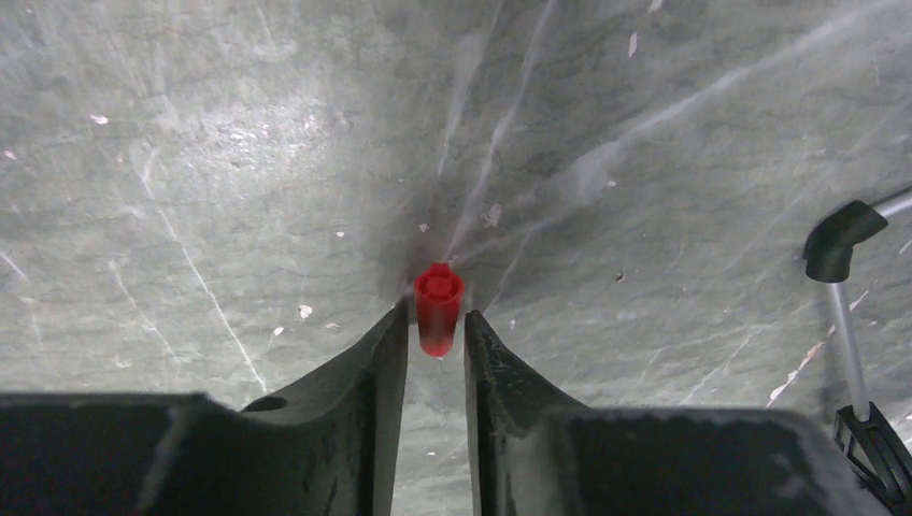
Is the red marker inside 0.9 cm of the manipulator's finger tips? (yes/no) No.
